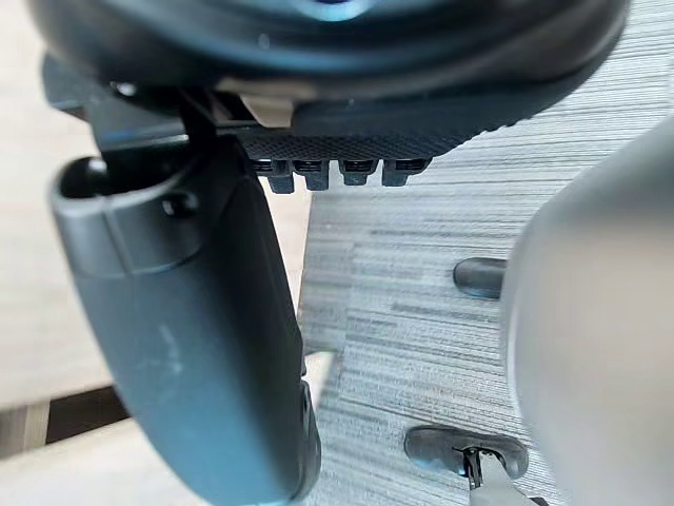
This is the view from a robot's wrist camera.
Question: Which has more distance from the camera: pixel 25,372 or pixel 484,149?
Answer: My answer is pixel 484,149.

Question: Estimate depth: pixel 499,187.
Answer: 0.572 m or so.

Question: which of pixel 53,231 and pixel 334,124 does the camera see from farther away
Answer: Farther: pixel 53,231

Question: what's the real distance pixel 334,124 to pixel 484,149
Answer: About 0.613 m, straight-line.

